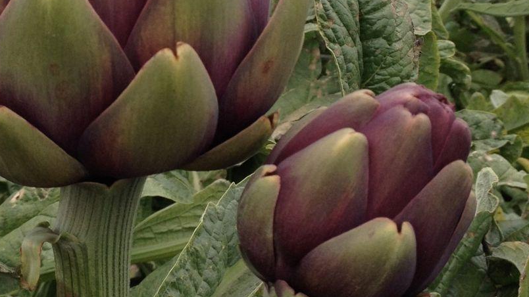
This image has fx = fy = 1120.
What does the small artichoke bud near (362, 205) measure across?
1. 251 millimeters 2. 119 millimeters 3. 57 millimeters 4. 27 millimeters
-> 3
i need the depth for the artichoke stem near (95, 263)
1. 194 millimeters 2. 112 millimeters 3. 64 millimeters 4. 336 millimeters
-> 4
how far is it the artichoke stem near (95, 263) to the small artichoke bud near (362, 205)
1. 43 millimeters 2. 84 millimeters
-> 2
